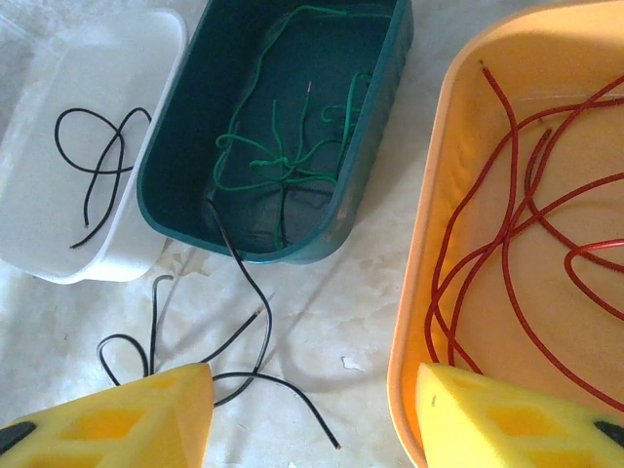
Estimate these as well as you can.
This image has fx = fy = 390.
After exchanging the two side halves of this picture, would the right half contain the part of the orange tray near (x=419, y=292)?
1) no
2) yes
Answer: 1
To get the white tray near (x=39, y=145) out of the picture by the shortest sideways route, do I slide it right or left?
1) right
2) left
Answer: 2
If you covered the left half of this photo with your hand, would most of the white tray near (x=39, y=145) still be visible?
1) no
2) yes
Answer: 1
